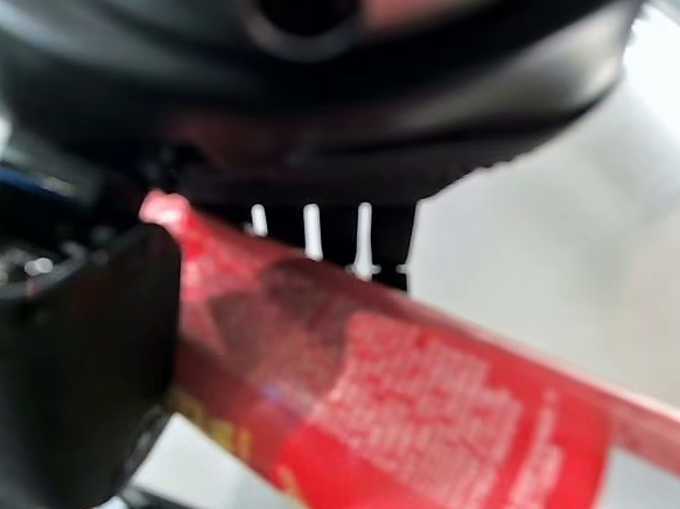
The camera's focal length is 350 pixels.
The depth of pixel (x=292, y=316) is 9.3 cm.
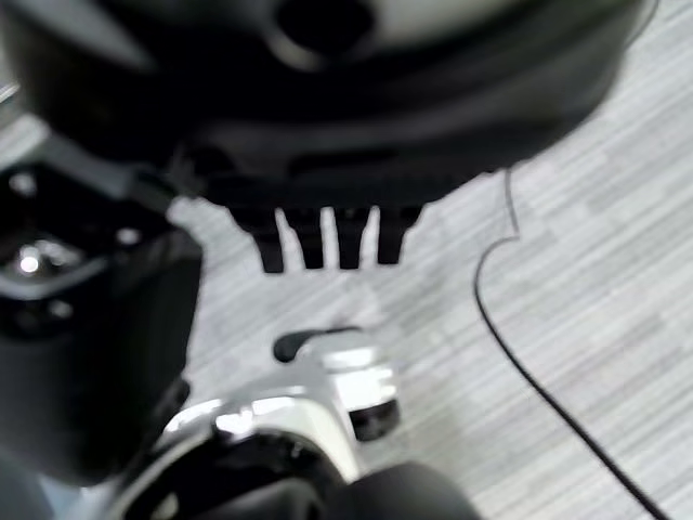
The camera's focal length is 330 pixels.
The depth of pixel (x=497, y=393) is 60.7 cm.
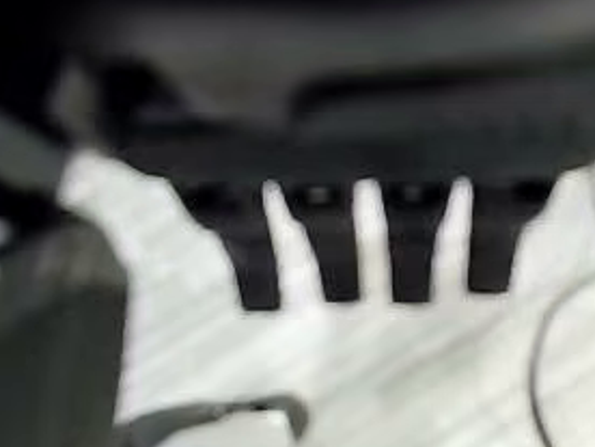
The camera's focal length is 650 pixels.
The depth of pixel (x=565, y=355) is 60.5 cm.
